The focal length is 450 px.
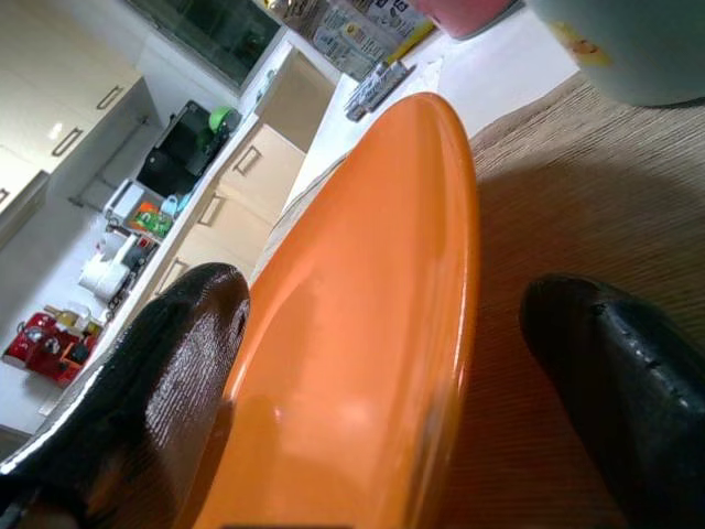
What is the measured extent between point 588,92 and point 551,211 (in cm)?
4.9

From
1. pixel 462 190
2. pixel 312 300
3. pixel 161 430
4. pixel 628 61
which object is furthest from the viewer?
pixel 312 300

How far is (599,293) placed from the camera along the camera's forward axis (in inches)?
3.07

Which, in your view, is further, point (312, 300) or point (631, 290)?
point (312, 300)

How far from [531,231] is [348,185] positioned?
0.09 metres

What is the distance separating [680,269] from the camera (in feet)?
0.30

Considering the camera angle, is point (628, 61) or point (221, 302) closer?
point (221, 302)

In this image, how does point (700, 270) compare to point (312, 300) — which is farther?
point (312, 300)

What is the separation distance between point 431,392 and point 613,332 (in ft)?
0.10

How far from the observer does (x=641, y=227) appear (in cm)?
10.4

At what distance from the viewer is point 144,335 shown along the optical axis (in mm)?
67

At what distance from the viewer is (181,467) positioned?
0.07 metres

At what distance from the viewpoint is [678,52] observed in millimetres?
101

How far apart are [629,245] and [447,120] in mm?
52

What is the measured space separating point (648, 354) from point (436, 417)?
0.104ft

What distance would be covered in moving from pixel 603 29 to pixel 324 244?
14.3cm

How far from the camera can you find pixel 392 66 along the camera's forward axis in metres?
0.35

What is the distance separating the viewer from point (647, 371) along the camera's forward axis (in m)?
0.06

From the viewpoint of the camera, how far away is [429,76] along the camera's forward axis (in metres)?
0.30

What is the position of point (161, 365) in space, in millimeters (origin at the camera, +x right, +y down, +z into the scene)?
(-27, 15, 63)

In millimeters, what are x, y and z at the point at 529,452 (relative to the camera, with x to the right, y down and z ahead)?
(38, 41, 94)

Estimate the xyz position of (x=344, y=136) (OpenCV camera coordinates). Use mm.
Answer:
(-7, -115, 407)

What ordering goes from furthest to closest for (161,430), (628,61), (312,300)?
1. (312,300)
2. (628,61)
3. (161,430)
